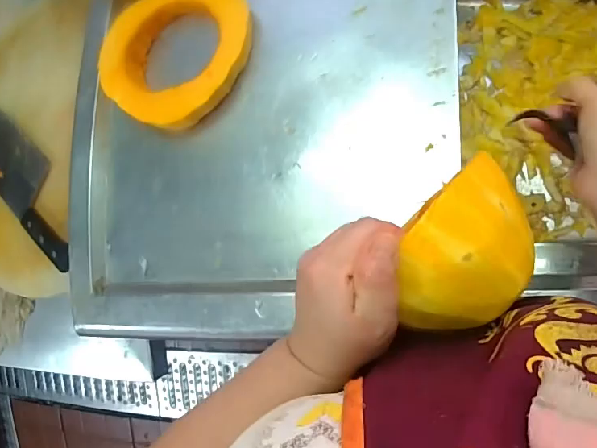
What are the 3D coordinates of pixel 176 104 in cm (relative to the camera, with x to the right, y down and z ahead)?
(-11.2, -10.6, 42.8)

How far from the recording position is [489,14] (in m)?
0.601

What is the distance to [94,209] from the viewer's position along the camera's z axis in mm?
485

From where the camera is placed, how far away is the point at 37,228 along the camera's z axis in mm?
546

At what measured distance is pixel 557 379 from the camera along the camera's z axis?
0.534 ft

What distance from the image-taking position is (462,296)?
0.908ft

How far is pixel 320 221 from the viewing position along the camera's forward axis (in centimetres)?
42.3

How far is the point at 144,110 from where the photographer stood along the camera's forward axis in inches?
17.06

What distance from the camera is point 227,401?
11.94 inches

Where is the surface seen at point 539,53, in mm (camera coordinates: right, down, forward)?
(306, -236, 578)

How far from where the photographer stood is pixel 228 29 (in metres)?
0.433
